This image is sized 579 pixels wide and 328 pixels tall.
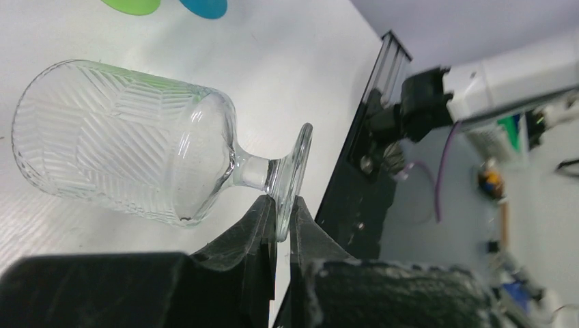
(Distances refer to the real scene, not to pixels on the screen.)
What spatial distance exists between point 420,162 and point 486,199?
33.3 centimetres

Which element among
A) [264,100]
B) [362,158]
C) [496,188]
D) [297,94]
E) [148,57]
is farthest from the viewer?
[496,188]

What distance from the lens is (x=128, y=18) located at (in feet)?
1.042

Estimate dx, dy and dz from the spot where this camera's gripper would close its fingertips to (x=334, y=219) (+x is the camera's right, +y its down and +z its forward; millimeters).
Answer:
(65, 58, 280)

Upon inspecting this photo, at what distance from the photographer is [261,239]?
8.8 centimetres

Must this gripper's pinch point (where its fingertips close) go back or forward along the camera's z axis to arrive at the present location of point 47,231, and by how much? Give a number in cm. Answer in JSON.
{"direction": "forward", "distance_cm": 8.4}

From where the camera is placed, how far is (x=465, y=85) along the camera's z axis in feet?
1.278

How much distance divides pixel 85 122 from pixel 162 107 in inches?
1.19

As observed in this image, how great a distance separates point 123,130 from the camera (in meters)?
0.116

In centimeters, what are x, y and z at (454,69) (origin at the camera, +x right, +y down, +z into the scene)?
(22.5, -13.7, 41.0)

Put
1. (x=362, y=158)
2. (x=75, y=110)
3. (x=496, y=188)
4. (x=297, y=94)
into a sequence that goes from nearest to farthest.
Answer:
(x=75, y=110) < (x=297, y=94) < (x=362, y=158) < (x=496, y=188)

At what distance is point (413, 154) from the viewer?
617 millimetres

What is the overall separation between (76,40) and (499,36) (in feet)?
2.417

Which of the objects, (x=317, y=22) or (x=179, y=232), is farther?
(x=317, y=22)

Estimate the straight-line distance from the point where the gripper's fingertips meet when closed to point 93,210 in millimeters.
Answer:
201

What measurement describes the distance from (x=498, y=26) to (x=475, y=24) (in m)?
0.043

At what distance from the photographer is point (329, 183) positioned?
448mm

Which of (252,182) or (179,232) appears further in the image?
(179,232)

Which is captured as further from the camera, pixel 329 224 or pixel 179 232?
pixel 329 224

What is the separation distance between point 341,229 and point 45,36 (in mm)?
397

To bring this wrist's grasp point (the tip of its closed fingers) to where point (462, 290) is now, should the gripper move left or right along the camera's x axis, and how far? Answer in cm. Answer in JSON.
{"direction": "right", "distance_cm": 2.3}

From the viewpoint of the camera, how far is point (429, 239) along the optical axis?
0.572 m

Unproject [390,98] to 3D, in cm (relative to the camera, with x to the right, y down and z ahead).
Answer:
(20.3, -14.5, 61.5)

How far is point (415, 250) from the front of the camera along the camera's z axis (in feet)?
1.751

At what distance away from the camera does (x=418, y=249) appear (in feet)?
1.782

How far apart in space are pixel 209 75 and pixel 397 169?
1.240ft

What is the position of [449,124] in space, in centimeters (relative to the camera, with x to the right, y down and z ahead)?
(22.5, -6.2, 42.4)
